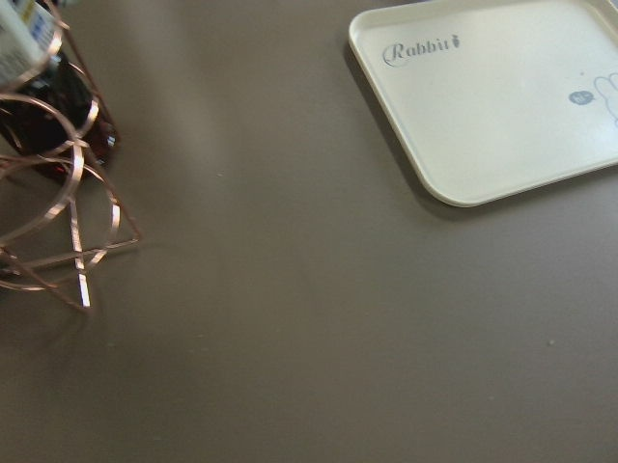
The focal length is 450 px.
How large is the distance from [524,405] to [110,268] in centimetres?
30.4

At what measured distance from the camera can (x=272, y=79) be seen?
0.41m

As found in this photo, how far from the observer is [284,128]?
0.39 m

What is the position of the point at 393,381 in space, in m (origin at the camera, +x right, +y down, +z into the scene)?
(0.057, 0.100, 0.306)

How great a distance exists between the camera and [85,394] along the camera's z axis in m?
0.28

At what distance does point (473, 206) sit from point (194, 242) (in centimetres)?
22.6

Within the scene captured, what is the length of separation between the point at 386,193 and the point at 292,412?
0.18 metres

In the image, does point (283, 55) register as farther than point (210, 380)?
Yes

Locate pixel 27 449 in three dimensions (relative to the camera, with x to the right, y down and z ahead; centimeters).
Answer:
(-17.0, 13.0, 26.8)

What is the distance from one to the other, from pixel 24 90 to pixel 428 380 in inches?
12.10

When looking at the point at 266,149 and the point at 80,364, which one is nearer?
the point at 80,364

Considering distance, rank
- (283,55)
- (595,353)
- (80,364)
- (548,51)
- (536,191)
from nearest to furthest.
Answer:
(80,364), (595,353), (536,191), (283,55), (548,51)

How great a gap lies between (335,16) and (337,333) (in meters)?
0.32

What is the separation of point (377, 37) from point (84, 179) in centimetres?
30.0

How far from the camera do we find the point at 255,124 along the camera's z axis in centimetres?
38.4

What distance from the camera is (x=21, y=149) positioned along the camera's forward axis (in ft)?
0.96

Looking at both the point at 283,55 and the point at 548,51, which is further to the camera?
the point at 548,51

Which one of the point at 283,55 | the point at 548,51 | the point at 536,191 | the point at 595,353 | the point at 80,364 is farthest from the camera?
the point at 548,51

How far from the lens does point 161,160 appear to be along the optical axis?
36.0cm

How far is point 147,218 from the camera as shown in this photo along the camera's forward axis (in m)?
0.34

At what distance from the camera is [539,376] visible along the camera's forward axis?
0.32 m

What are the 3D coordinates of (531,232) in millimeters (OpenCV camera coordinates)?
(181, -1, 367)

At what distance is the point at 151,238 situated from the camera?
0.33 m
